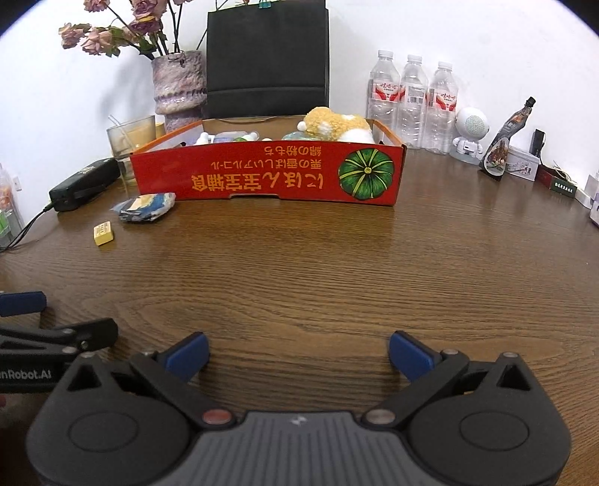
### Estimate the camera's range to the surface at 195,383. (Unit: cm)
Around 13.4 centimetres

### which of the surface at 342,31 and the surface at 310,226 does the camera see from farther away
The surface at 342,31

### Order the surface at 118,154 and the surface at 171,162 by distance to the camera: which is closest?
The surface at 171,162

